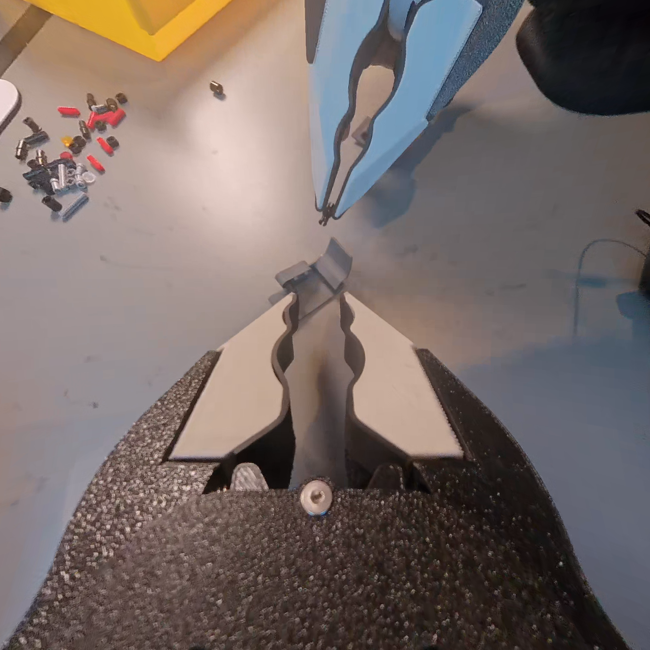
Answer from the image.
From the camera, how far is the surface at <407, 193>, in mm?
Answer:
200 millimeters
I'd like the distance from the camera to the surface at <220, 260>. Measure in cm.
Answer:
18.7 centimeters
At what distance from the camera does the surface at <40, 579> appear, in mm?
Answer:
135 millimeters
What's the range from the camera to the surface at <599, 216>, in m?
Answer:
0.189 meters
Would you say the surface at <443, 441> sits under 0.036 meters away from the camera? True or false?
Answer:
false
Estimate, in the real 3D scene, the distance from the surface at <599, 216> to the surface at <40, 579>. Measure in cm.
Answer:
39.1 centimeters
